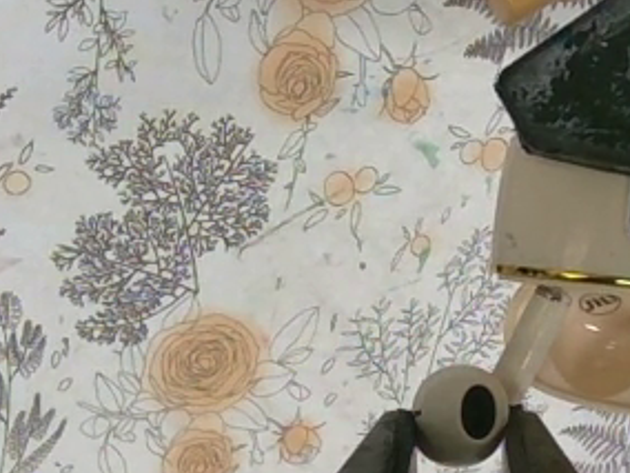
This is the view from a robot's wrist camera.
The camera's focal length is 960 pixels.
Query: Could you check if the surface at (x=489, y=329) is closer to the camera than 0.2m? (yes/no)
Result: No.
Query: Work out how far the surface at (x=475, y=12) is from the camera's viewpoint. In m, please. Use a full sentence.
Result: The camera is separated from the surface at (x=475, y=12) by 0.326m.
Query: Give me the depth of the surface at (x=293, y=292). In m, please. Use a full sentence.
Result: The z-distance from the camera to the surface at (x=293, y=292) is 0.346m.
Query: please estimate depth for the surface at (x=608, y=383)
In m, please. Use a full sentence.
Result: The surface at (x=608, y=383) appears at a camera distance of 0.148m.
